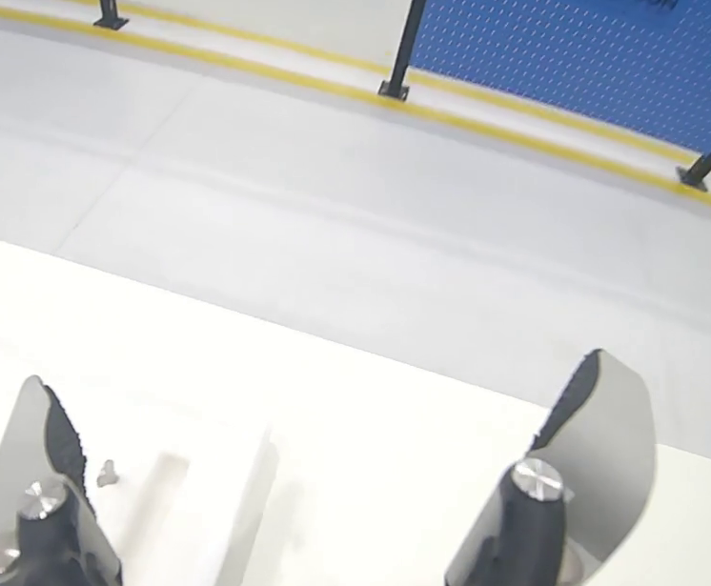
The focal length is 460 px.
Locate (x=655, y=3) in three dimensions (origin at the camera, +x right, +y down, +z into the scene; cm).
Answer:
(110.6, -106.8, 189.9)

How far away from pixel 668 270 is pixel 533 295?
2.075 feet

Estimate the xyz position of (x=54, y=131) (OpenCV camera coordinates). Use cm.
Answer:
(-115.4, -63.4, 169.4)

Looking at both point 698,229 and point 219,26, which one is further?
point 219,26

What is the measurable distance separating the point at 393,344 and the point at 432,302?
8.92 inches

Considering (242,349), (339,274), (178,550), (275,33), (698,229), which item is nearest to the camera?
(178,550)

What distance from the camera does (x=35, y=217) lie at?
1.416 metres

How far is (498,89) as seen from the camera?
227.5 centimetres

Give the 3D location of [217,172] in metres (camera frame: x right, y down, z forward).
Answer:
(-0.507, -0.445, 1.714)

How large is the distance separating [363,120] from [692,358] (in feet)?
5.020

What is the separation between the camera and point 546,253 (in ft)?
5.901

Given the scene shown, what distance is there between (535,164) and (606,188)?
1.037 feet

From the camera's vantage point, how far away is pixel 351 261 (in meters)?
1.574

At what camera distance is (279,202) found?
5.524 feet

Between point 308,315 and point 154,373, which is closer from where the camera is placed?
point 154,373

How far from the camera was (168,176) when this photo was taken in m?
1.655

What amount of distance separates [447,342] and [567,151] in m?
1.278

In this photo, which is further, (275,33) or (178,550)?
(275,33)

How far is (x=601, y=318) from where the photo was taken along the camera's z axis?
5.398 feet

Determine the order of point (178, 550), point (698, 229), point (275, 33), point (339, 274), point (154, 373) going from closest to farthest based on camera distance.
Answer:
point (178, 550), point (154, 373), point (339, 274), point (698, 229), point (275, 33)

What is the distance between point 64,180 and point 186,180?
43.1cm

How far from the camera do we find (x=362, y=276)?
1542 mm

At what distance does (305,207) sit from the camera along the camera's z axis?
1692mm
